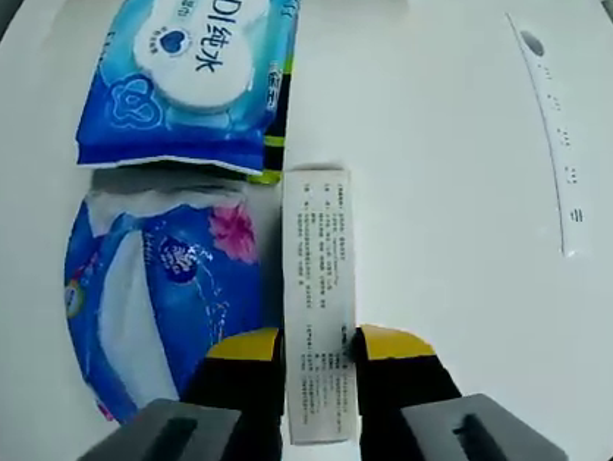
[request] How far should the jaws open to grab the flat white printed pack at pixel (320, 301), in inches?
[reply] About 1.1 in.
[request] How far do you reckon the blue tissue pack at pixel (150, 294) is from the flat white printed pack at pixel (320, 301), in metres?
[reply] About 0.068 m.
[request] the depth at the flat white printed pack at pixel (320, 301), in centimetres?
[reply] About 11.0 cm.
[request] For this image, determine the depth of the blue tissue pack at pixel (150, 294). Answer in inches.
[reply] About 4.2 in.
